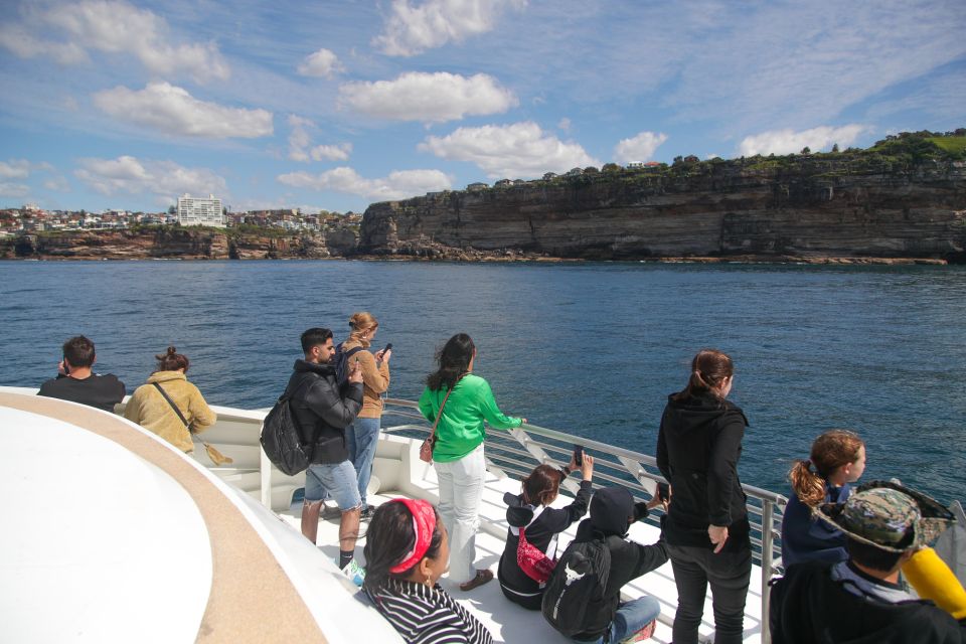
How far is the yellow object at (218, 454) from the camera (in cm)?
419.9
